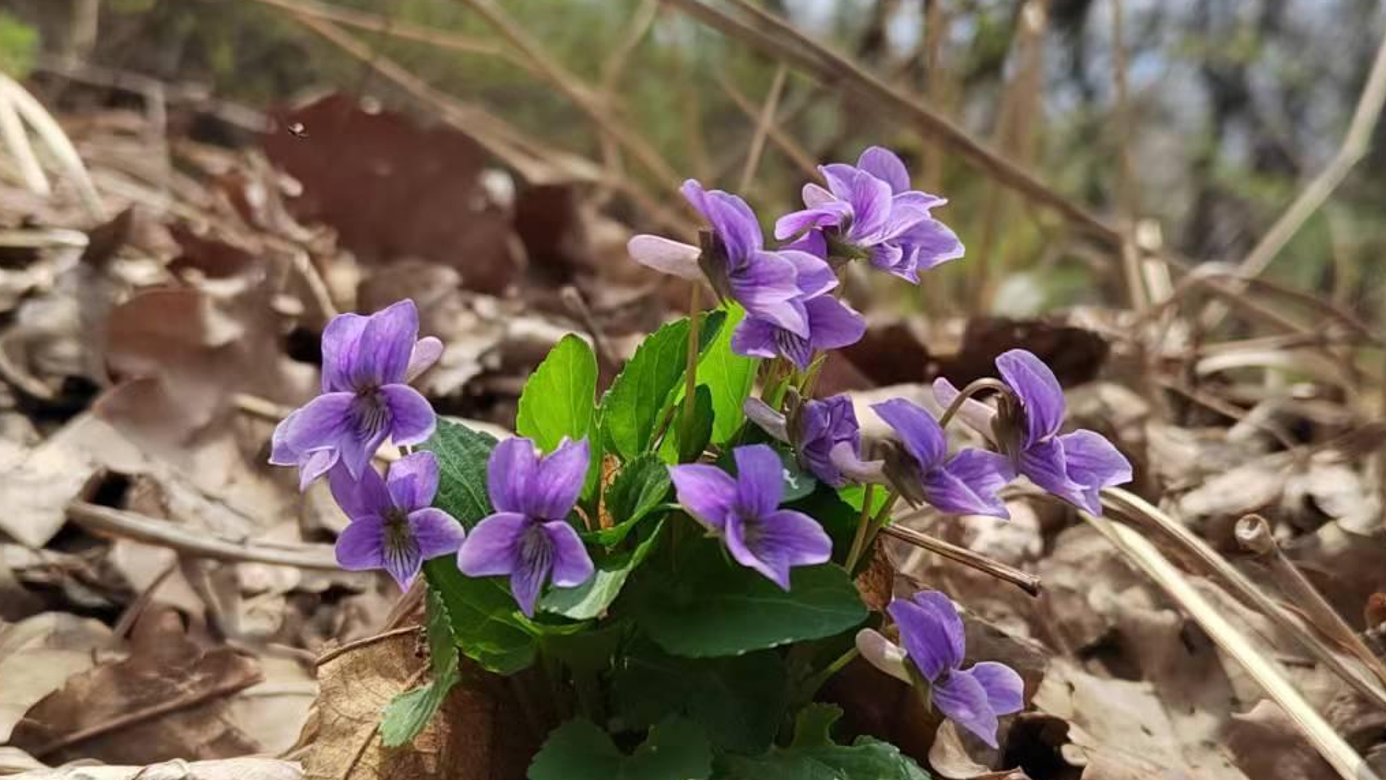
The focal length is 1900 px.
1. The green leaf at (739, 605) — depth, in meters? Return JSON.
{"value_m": 0.250}
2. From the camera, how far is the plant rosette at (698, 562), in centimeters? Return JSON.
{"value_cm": 25.8}
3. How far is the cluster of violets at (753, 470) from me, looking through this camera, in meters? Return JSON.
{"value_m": 0.234}
